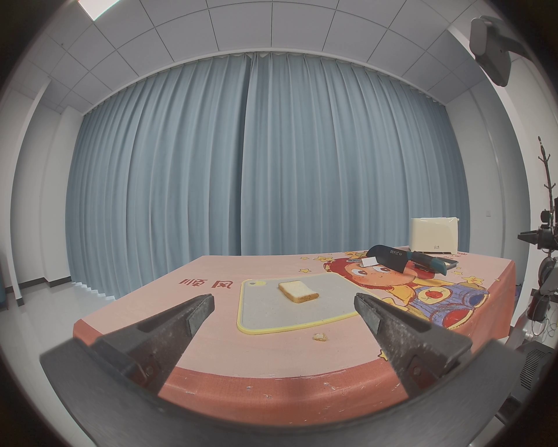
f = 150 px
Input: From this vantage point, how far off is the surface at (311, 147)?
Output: Approx. 1.19 m.
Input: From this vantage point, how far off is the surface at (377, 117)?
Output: Approx. 1.23 m.
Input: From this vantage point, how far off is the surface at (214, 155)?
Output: Approx. 1.14 m.
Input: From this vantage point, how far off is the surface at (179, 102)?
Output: Approx. 1.11 m.
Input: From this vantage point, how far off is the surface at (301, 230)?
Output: Approx. 1.20 m.
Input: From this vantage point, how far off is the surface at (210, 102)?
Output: Approx. 1.14 m.
